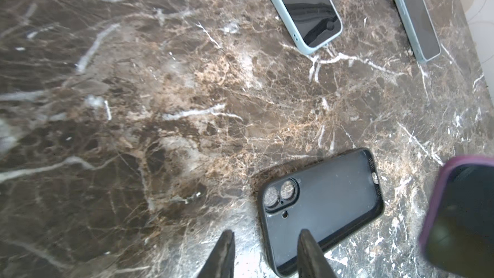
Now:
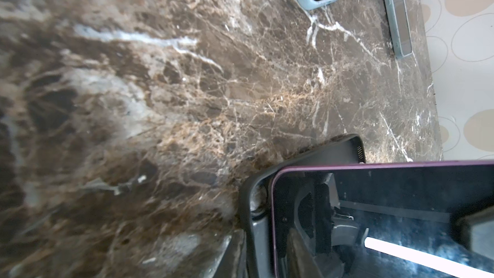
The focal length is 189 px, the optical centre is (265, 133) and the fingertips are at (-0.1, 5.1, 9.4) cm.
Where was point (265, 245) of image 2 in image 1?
[278, 231]
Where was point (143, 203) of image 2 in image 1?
[200, 208]
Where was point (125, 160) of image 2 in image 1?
[189, 184]
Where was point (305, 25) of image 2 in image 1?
[307, 67]
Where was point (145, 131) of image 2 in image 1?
[198, 166]
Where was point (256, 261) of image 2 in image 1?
[269, 243]
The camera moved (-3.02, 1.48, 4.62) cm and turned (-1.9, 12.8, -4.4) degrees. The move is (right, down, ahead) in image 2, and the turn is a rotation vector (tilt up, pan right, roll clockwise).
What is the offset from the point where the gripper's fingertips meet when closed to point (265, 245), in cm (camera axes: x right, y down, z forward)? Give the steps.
Same point in image 1: (278, 231)
Lens distortion: small
With the camera's turn undone = (278, 231) rotated by (1.9, -12.8, 4.4) degrees = (228, 224)
Parallax in x = 228 - 265 = -37 px
Pixels from centre = 228 - 265 = -37 px
Depth = (focal length · move right - pixels from centre · move ahead) / parallax = (189 · (-3.02) - (-37) · 4.62) / (-37) = (-570.78 - (-170.94)) / (-37) = -399.84 / (-37) = 10.8 cm
Right of the camera ≈ 0.0 cm
Down from the camera ≈ 6.0 cm
Offset = (right, down, depth) - fingertips = (0.0, 6.0, 10.8) - (-0.1, 5.1, 9.4) = (0.1, 0.9, 1.4) cm
Between the fingers? maybe
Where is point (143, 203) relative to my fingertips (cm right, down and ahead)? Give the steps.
Same point in image 1: (200, 208)
Lens distortion: small
With the camera's turn undone = (200, 208) rotated by (1.9, -12.8, 4.4) degrees = (143, 202)
Parallax in y = 202 - 203 = -1 px, too small to triangulate
Estimated depth ≈ 8.1 cm
Right of the camera ≈ -5.2 cm
Down from the camera ≈ 2.8 cm
Offset = (right, down, depth) - fingertips = (-5.2, 2.8, 8.1) - (-0.1, 5.1, 9.4) = (-5.1, -2.3, -1.3) cm
Between the fingers? no
